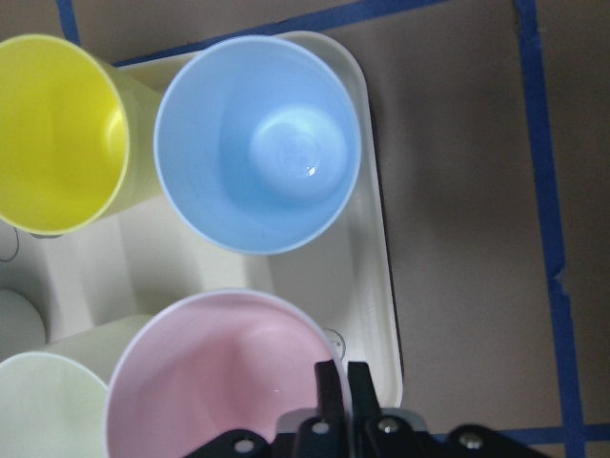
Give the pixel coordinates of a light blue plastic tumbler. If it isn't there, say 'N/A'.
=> (258, 144)
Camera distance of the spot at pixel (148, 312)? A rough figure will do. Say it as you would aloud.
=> eleven inches
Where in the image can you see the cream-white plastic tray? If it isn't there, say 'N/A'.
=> (380, 285)
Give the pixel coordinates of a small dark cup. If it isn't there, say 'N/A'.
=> N/A
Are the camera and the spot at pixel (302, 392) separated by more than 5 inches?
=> yes
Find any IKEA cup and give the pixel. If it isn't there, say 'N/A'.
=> (220, 391)
